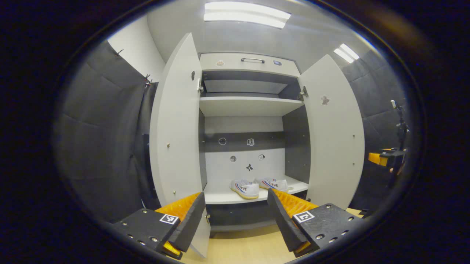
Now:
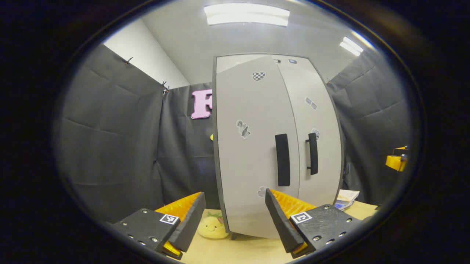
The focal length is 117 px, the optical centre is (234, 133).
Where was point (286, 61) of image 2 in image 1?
[270, 62]
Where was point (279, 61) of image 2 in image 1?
[263, 61]
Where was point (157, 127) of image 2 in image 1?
[135, 121]
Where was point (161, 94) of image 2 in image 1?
[143, 87]
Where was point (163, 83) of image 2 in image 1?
[146, 76]
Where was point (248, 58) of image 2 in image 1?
[233, 55]
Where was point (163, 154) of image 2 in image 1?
[140, 149]
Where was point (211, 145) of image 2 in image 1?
hidden
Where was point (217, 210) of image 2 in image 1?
hidden
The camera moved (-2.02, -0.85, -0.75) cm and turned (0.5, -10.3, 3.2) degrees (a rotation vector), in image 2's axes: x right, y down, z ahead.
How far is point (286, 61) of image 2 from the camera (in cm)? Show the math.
Same point in image 1: (270, 62)
Lens distortion: too large to triangulate
Estimated depth: about 49.4 cm
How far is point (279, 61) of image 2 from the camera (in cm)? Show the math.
Same point in image 1: (263, 61)
Lens distortion: too large to triangulate
Estimated depth: about 49.7 cm
